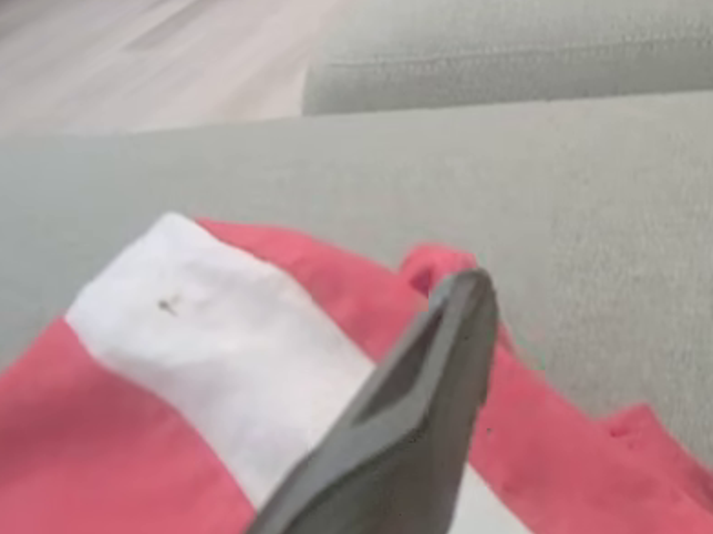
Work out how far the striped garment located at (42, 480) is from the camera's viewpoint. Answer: It's about 0.225 m away.
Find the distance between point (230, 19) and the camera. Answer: Point (230, 19) sits about 2.067 m away.
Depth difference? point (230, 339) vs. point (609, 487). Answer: Estimated 0.036 m.
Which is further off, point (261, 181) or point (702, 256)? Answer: I'd go with point (261, 181).
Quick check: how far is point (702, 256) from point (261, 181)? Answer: Around 0.235 m, point to point.
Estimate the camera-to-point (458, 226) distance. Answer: Its depth is about 0.364 m.
